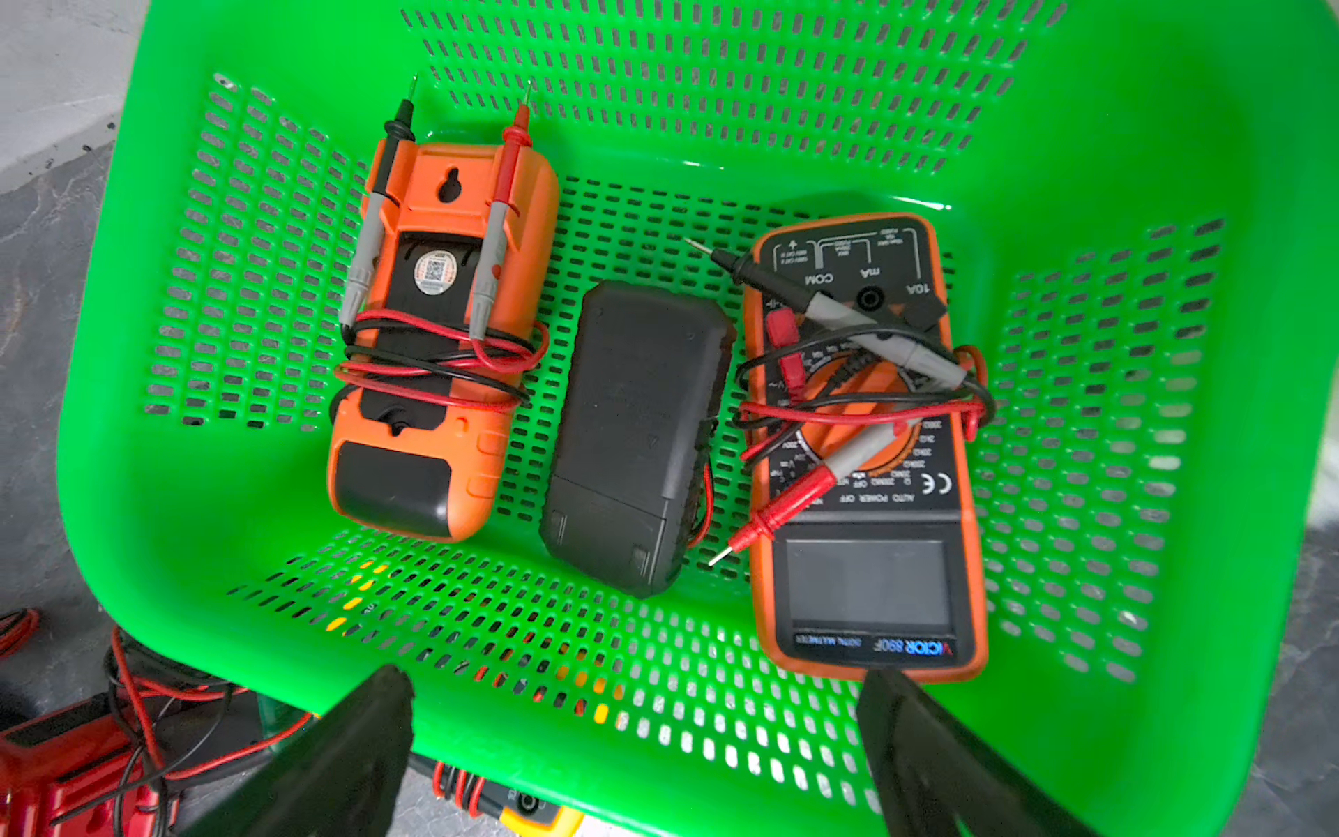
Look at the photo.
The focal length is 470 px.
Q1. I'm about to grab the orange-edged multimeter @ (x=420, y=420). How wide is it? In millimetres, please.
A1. 77 millimetres

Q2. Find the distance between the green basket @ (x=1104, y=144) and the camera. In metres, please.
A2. 0.160 metres

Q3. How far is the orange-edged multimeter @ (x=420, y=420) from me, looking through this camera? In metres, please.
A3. 0.197 metres

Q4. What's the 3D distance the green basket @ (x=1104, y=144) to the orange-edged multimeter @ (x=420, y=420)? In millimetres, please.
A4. 269 millimetres

